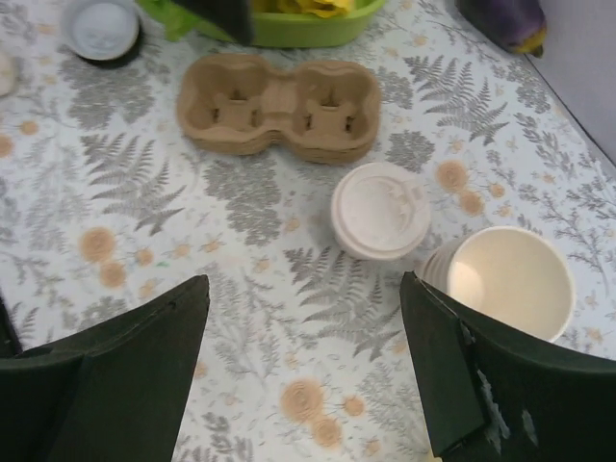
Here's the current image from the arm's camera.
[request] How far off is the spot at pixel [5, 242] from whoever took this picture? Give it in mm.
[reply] About 428mm
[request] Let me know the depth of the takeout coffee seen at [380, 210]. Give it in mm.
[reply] About 330mm
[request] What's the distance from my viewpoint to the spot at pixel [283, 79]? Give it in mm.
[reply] About 410mm
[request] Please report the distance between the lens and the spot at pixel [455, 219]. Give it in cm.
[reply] About 45.2cm
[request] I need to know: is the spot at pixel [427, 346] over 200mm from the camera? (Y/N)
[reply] N
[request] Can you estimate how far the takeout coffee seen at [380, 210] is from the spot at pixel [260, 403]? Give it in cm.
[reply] About 24.3cm
